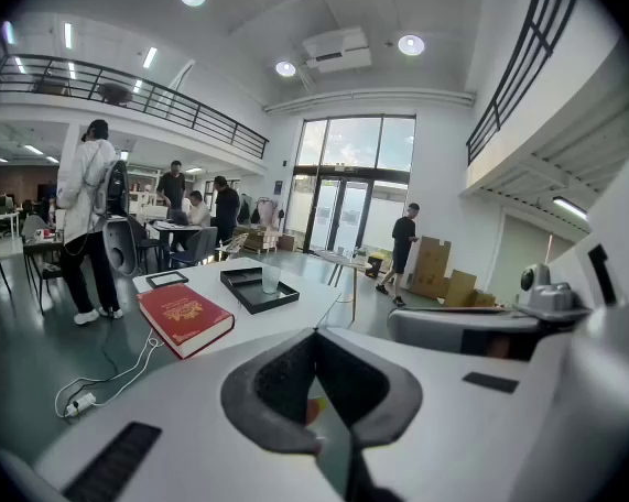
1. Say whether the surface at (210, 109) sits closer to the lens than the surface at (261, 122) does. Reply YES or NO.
YES
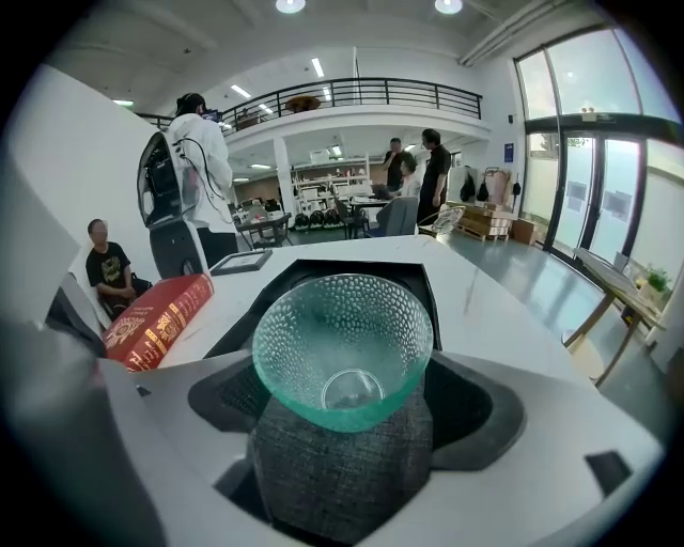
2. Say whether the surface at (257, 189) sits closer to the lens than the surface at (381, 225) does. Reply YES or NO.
NO
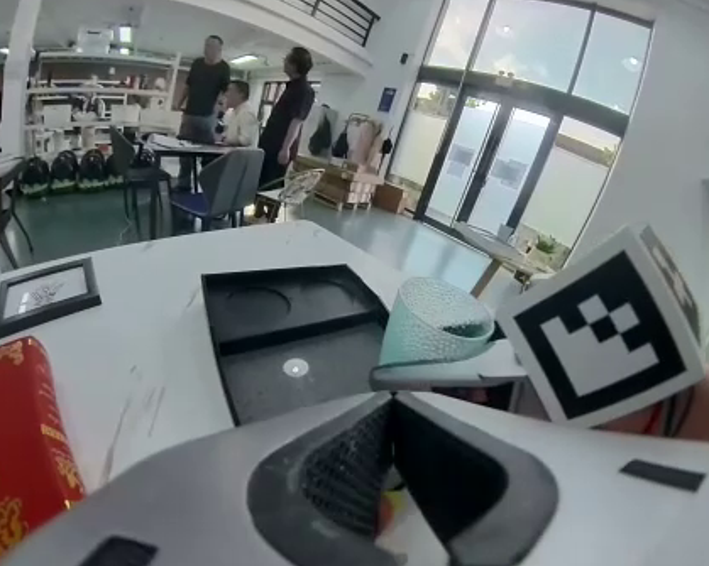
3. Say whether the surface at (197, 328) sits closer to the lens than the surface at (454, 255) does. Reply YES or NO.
YES
